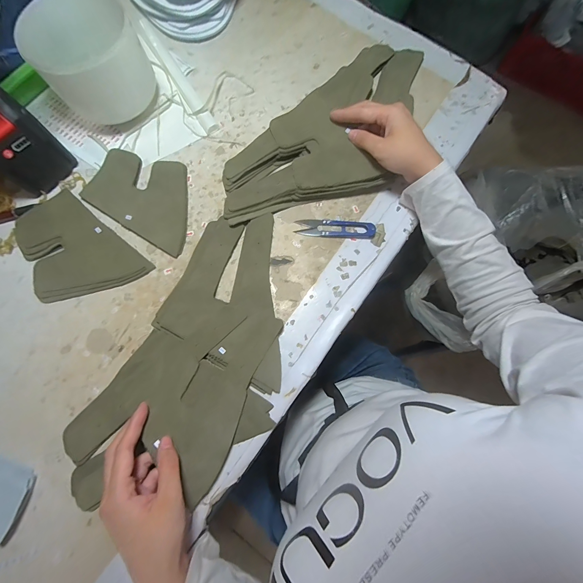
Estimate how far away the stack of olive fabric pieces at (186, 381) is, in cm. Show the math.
Edge pixels: (272, 218), (75, 501)
Actual size ≈ 39.4 cm
Apparent size = √((272 − 75)² + (501 − 218)²) = 345 px
Focal length ≈ 290 px
Distance = focal length × actual size ÷ apparent size = 290 × 39.4 ÷ 345 = 33.1 cm
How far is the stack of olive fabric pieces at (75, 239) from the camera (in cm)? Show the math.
Edge pixels: (39, 299), (148, 260)
Actual size ≈ 14.3 cm
Apparent size = √((148 − 39)² + (299 − 260)²) = 116 px
Distance = focal length × actual size ÷ apparent size = 290 × 14.3 ÷ 116 = 35.8 cm
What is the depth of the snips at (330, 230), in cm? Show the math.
Edge pixels: (294, 230), (376, 233)
Actual size ≈ 10.6 cm
Apparent size = √((376 − 294)² + (233 − 230)²) = 82 px
Distance = focal length × actual size ÷ apparent size = 290 × 10.6 ÷ 82 = 37.5 cm
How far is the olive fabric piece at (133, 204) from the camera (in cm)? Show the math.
Edge pixels: (83, 187), (183, 248)
Actual size ≈ 15.4 cm
Apparent size = √((183 − 83)² + (248 − 187)²) = 117 px
Distance = focal length × actual size ÷ apparent size = 290 × 15.4 ÷ 117 = 38.2 cm
